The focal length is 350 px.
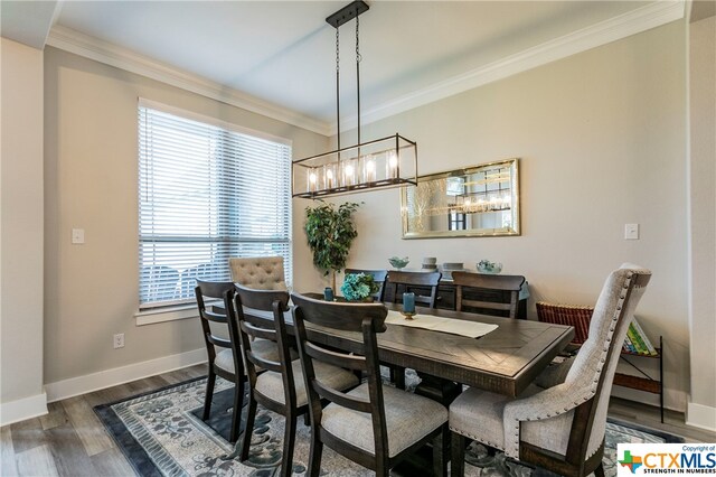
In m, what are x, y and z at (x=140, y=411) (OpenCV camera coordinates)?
(-1.53, 1.21, 2.43)

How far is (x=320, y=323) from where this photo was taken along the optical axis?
4.29ft

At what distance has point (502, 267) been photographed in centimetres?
319

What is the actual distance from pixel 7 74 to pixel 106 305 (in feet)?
5.80

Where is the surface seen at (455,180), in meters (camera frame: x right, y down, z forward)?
(1.00, -0.59, 3.54)

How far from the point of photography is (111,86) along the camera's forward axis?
295 centimetres

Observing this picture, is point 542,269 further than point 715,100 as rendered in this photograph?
Yes

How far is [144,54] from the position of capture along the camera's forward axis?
303cm

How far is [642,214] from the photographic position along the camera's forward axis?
2.53 metres

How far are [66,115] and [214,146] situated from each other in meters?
1.22

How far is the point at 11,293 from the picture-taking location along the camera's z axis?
231 centimetres

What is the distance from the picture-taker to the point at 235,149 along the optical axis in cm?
386

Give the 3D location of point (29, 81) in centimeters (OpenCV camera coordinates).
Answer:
(-227, -109, 239)

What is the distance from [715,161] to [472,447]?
2302 mm

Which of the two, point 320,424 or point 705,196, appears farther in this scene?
point 705,196

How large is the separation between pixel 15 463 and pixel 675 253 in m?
4.24

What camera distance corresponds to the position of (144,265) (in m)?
3.15

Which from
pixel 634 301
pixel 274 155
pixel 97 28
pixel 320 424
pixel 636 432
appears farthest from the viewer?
pixel 274 155

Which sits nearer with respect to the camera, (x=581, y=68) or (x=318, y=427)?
(x=318, y=427)

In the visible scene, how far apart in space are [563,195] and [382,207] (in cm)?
192

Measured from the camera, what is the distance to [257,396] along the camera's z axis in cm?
188

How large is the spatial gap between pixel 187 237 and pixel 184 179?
576mm

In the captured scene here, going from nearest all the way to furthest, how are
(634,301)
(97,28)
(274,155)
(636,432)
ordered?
1. (634,301)
2. (636,432)
3. (97,28)
4. (274,155)
